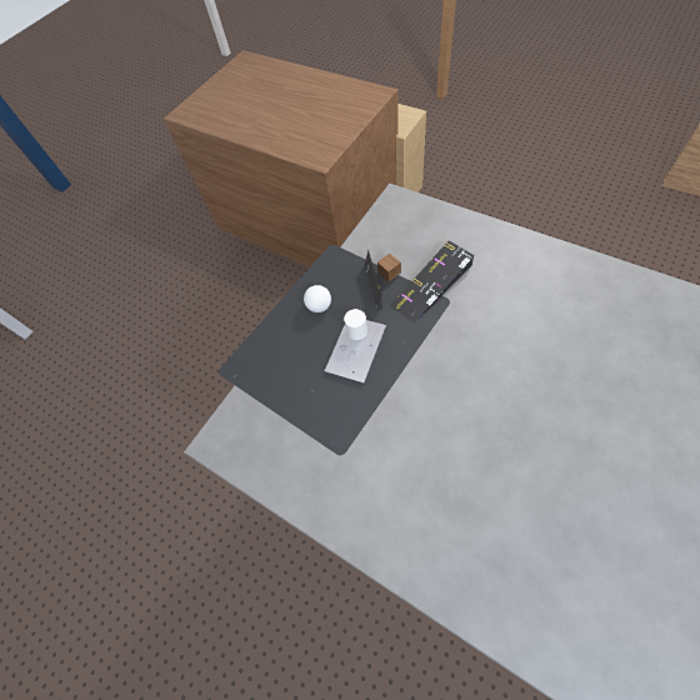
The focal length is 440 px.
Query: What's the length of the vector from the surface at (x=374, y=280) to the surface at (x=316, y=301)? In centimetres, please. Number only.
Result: 13.2
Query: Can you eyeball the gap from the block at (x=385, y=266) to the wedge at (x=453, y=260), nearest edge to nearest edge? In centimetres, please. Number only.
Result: 3.9
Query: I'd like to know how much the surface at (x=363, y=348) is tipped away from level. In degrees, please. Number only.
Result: 0
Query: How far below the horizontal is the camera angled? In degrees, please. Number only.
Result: 60
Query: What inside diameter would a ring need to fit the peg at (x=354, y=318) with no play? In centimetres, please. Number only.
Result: 4.1
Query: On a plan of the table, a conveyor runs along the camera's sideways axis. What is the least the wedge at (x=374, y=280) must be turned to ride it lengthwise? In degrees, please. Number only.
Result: 79
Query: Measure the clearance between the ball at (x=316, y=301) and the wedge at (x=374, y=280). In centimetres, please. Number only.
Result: 9.3
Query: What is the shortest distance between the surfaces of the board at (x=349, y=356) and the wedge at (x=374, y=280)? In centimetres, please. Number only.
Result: 3.6
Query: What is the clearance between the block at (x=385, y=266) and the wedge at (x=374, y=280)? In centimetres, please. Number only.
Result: 1.2
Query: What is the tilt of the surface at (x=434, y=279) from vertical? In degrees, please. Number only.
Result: 80
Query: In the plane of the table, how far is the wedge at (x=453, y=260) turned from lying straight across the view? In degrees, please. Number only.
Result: 46
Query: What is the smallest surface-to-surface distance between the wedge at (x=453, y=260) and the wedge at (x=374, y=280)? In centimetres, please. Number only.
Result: 1.6
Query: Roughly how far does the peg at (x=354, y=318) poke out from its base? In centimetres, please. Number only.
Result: 4.9
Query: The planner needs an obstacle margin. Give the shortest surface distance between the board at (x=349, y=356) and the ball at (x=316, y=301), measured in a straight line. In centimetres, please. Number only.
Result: 4.6
